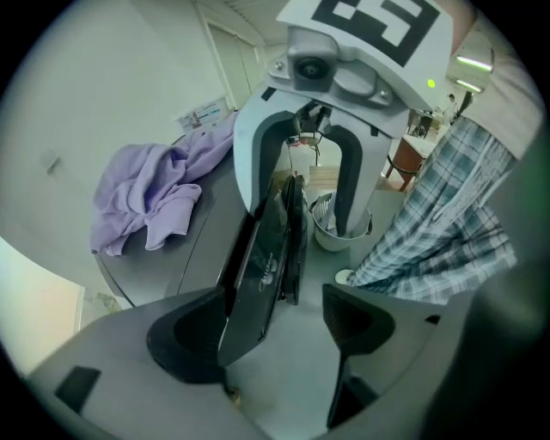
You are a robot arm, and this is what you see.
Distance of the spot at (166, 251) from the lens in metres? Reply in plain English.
The distance between the lens and the spot at (166, 251) is 0.128 m.

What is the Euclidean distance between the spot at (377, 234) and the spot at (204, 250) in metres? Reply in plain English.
A string stretched from the spot at (377, 234) to the spot at (204, 250) would measure 1.216 m.

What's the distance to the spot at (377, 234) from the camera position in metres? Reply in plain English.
The scene depth at the spot at (377, 234) is 0.897 m.

